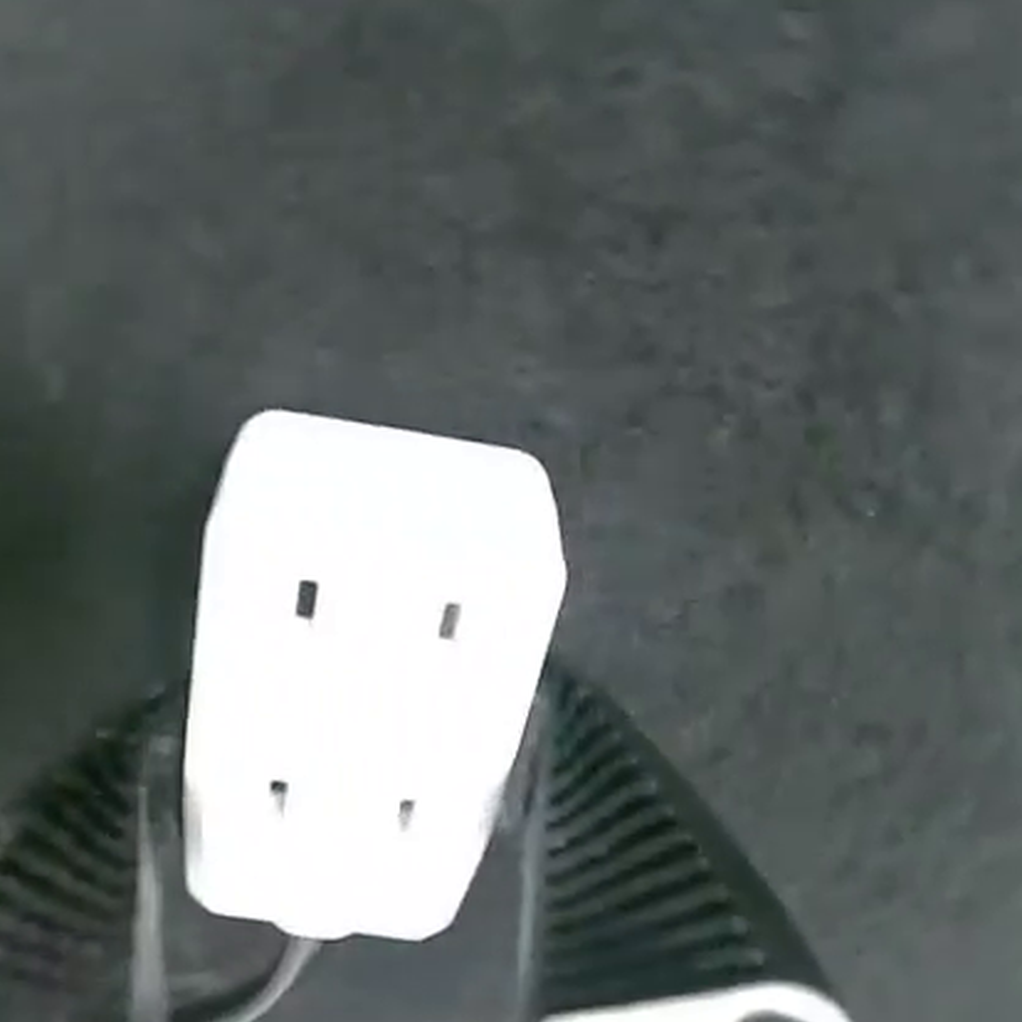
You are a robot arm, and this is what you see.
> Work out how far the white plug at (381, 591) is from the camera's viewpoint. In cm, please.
9.6 cm
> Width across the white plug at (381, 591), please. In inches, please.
1.2 in
